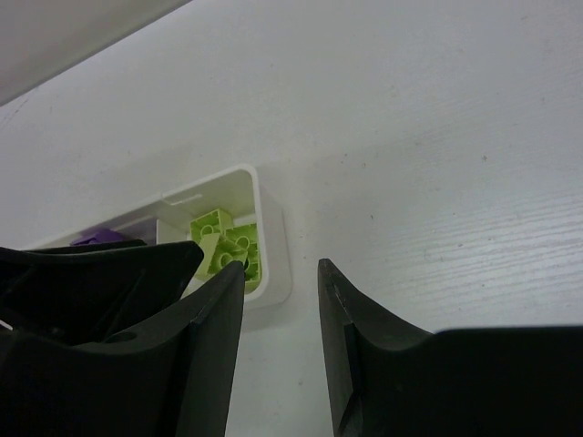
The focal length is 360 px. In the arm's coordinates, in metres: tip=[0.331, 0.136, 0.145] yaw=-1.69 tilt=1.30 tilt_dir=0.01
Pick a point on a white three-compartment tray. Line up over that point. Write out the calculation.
White three-compartment tray: pixel (158, 220)
Spot straight below the gripper: (362, 309)
Error right in the image ≈ -0.155 m
Error up in the image ≈ 0.078 m
Image right, in the arm's axes = (cos(yaw), sin(yaw)) = (cos(-1.69), sin(-1.69)) = (-0.119, -0.993)
Image up, in the arm's axes = (-sin(yaw), cos(yaw)) = (0.993, -0.119)
Move = error right * image right + error up * image up = -0.155 * (-0.119, -0.993) + 0.078 * (0.993, -0.119) = (0.096, 0.145) m
Target = tip + move = (0.331, 0.136) + (0.096, 0.145) = (0.427, 0.281) m
Distance to move = sqrt(0.096^2 + 0.145^2) = 0.174 m
Lined up already (within 0.02 m)? 0.174 >= 0.02, so no
